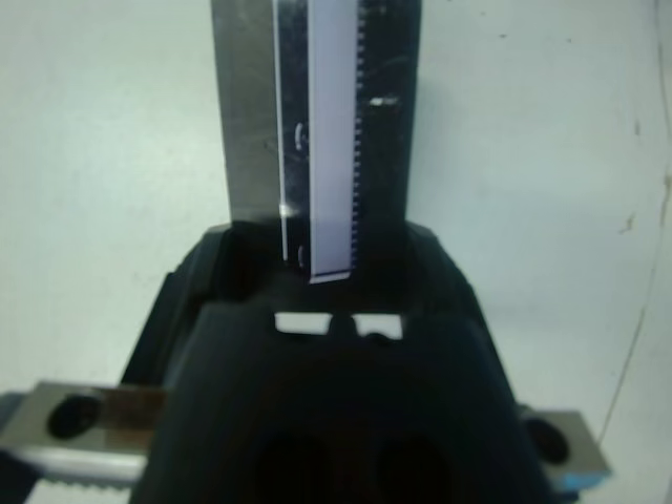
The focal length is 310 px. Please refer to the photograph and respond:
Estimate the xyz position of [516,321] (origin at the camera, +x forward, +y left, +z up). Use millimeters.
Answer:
(157, -101, -35)

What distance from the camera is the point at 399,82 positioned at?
0.278 feet

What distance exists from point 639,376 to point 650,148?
0.404 ft

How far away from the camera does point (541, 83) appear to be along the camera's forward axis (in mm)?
152

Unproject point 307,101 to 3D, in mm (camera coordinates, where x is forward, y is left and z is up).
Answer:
(84, 3, 41)

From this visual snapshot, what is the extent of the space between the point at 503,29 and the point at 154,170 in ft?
0.595

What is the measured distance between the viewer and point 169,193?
144 millimetres

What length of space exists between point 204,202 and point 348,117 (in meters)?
0.087

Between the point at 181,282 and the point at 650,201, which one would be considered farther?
the point at 650,201

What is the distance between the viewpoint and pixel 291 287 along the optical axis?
0.331 ft

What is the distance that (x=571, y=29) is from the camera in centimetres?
15.2

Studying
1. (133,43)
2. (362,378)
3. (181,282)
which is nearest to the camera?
(362,378)

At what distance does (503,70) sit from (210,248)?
16.3 centimetres

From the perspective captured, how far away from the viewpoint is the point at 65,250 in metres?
0.143

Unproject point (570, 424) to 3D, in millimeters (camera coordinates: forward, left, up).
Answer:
(54, -45, -30)

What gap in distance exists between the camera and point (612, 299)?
160 millimetres

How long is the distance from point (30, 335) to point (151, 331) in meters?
0.126

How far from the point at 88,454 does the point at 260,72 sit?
8.9cm

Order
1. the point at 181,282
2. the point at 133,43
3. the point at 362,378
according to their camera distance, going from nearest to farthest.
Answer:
1. the point at 362,378
2. the point at 181,282
3. the point at 133,43

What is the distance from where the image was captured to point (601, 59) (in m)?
0.154

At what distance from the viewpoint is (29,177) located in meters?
0.140

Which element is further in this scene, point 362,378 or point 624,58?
point 624,58

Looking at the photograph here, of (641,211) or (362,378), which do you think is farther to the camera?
(641,211)
